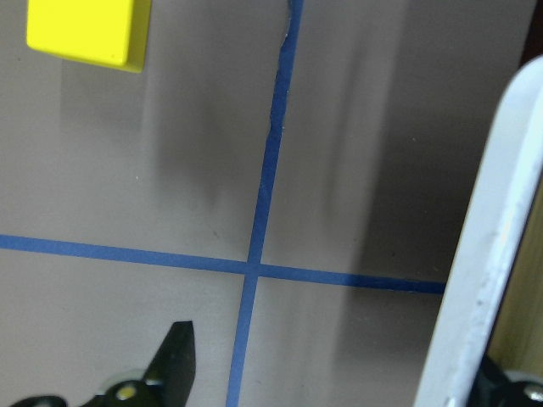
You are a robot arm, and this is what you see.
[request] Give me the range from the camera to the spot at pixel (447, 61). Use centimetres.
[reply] 28.2 centimetres.
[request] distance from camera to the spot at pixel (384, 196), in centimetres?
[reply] 30.1 centimetres.
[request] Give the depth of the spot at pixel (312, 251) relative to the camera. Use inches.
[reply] 11.9 inches.
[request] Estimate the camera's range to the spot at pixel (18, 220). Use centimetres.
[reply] 27.0 centimetres.
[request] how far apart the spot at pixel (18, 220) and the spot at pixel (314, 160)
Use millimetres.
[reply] 209 millimetres.
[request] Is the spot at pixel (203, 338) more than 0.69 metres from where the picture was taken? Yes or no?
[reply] No.
